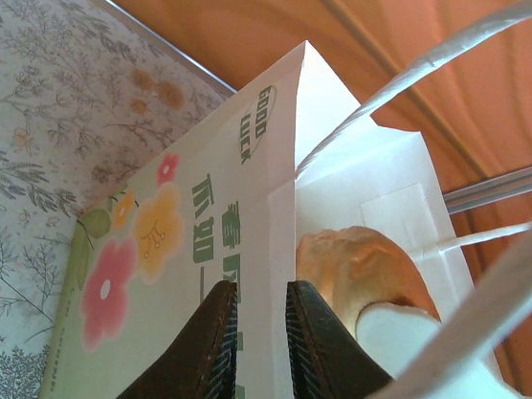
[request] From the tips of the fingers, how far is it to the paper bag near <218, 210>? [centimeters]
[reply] 7.5
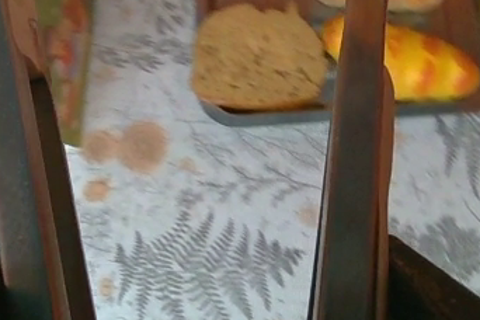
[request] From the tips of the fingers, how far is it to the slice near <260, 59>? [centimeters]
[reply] 36.9
